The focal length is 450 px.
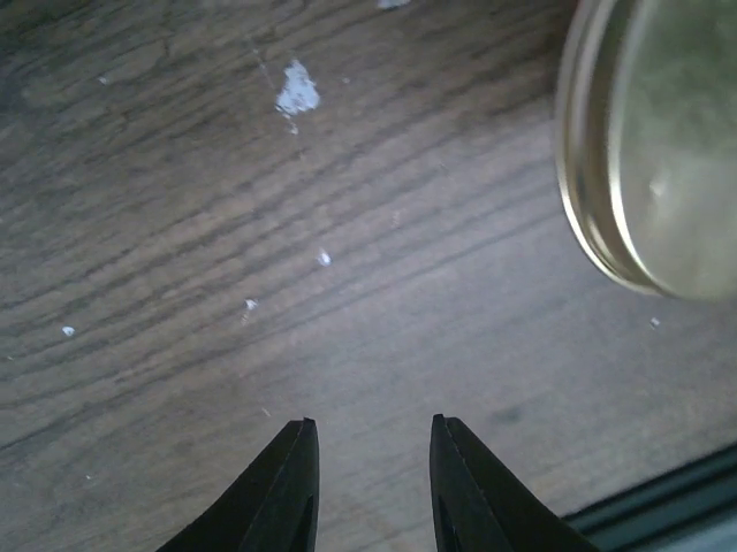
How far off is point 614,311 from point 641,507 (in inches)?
5.51

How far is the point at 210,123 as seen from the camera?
0.148m

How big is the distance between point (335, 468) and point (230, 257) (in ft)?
0.378

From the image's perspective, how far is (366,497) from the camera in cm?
22.6

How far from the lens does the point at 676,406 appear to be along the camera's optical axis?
0.233 meters

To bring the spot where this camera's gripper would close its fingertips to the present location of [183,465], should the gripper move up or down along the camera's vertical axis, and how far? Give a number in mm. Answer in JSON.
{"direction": "down", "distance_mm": 49}

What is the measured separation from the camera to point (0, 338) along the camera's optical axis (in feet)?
0.545

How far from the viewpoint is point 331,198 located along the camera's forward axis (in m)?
0.164

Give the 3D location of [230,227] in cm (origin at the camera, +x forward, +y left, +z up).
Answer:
(16.2, 5.1, 1.9)

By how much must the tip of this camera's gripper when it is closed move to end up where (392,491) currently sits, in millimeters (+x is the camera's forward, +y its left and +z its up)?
(131, -9, -72)

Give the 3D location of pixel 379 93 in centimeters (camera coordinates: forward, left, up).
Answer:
(15.2, -0.2, 6.3)

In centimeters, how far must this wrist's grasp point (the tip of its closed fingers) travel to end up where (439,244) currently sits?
9.9

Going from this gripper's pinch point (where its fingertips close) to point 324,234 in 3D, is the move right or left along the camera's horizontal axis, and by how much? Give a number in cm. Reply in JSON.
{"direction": "left", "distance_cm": 1.9}

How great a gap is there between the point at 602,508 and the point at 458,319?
0.532 feet

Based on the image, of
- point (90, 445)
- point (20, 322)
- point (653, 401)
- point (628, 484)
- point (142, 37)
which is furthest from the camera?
point (628, 484)

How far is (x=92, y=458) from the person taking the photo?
0.632ft

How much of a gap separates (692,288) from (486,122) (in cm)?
9.2

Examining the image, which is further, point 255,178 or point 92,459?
point 92,459

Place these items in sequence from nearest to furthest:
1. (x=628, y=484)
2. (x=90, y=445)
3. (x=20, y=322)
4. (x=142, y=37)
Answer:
(x=142, y=37) → (x=20, y=322) → (x=90, y=445) → (x=628, y=484)

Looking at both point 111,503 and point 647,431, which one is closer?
point 111,503

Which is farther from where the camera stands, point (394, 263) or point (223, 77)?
point (394, 263)

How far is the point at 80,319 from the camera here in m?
0.168

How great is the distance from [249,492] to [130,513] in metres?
0.191

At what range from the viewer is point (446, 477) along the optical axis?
0.080 meters

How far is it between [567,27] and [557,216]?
0.067m

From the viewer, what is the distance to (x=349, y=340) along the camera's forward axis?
0.188 m

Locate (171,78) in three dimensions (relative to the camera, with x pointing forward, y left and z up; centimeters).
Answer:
(14.1, 6.4, 6.4)
